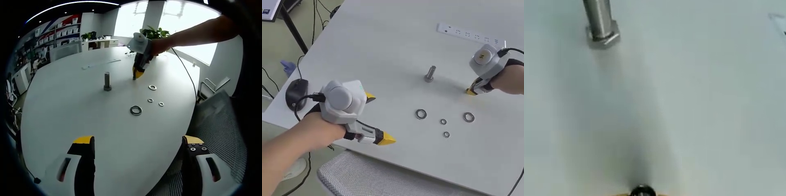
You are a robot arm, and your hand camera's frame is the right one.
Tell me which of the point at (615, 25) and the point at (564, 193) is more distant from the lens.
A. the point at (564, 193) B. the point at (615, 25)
B. the point at (615, 25)
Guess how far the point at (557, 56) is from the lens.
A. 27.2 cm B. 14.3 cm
B. 14.3 cm
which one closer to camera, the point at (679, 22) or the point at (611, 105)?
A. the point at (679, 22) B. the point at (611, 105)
B. the point at (611, 105)
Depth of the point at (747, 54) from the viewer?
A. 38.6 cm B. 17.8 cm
B. 17.8 cm
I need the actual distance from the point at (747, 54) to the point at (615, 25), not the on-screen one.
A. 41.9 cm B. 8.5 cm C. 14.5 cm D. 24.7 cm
C. 14.5 cm
